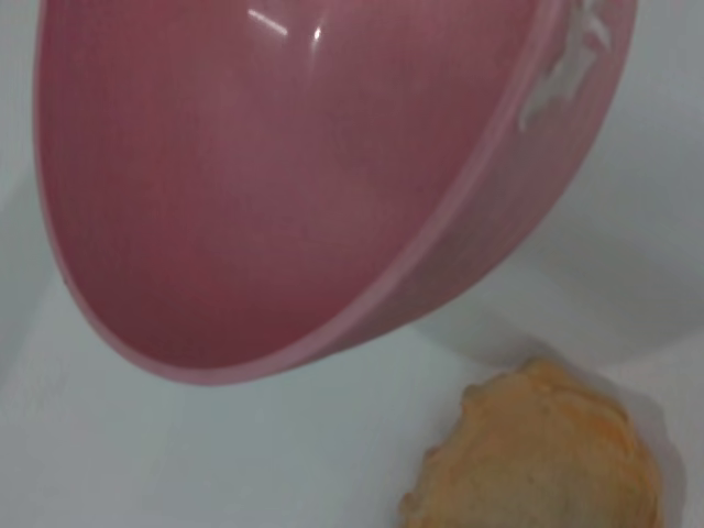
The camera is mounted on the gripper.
Less than 580 mm from the camera: is that where the surface at [66, 438] is? Return a boolean.
true
Which is nearest the camera out of the surface at [129, 447] and the surface at [12, 117]?
the surface at [129, 447]
which of the surface at [122, 427] and the surface at [552, 293] does the camera see from farther away
the surface at [122, 427]
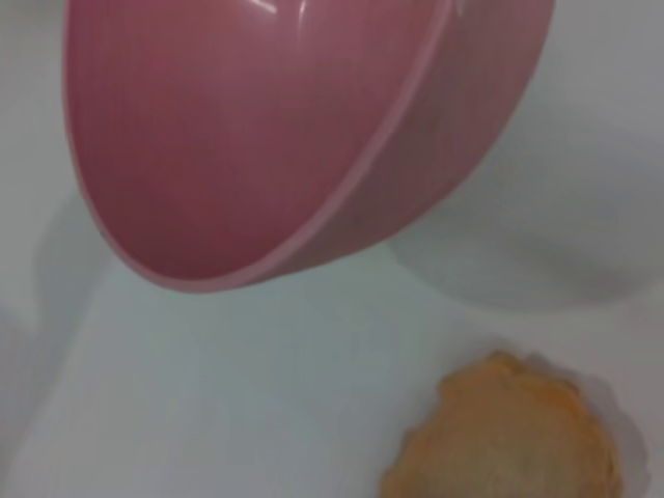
Less than 700 mm from the camera: is that where the surface at [21, 325] is? Return a boolean.
true
Which is nearest the camera out of the surface at [593, 421] and the surface at [297, 443]?
the surface at [593, 421]
which of the surface at [91, 265] and the surface at [592, 204] does the camera see from farther away
the surface at [91, 265]
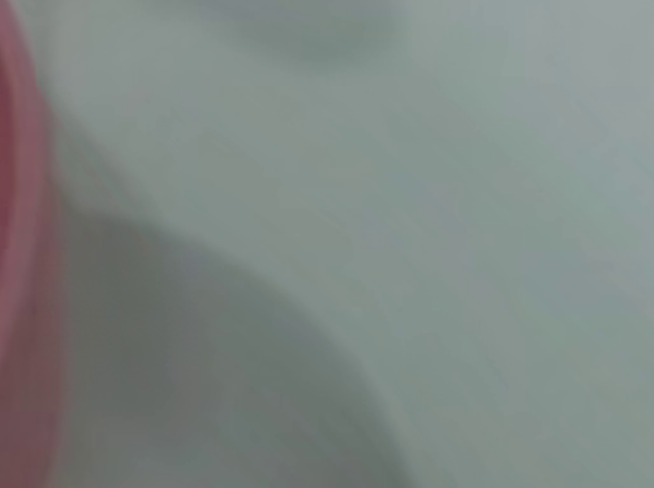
Less than 460 mm from the camera: is that where the surface at [576, 85] is? Return a boolean.
true
Which is nearest the camera out of the surface at [576, 62] and the surface at [530, 364]?
the surface at [530, 364]
